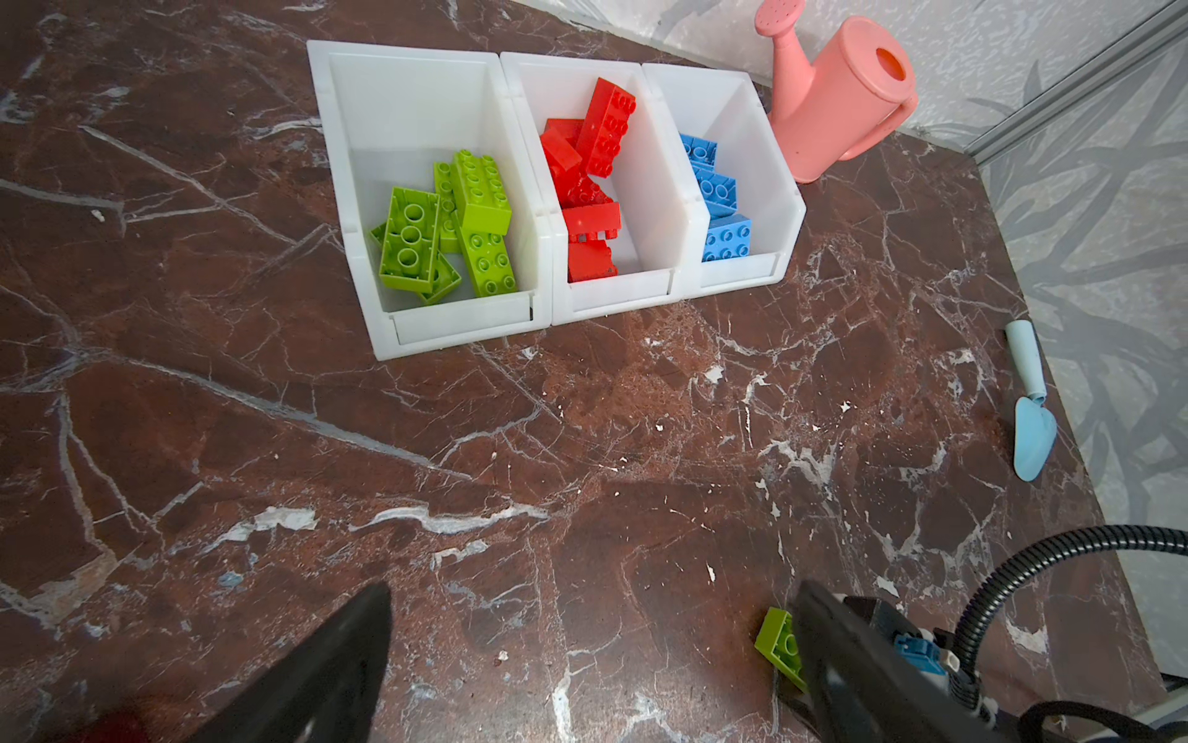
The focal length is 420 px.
- Give me the width of the lime green studded plastic brick at pixel (484, 210), please. I need it in cm. Digits only.
= 3.4
- Can you tell me whether the studs-up brick at pixel (612, 104) or the lime green studded plastic brick at pixel (484, 210) is closer to the camera?
= lime green studded plastic brick
- What's the camera's distance to the studs-up green lego at pixel (447, 236)? I need it in cm. Digits only.
= 31.1
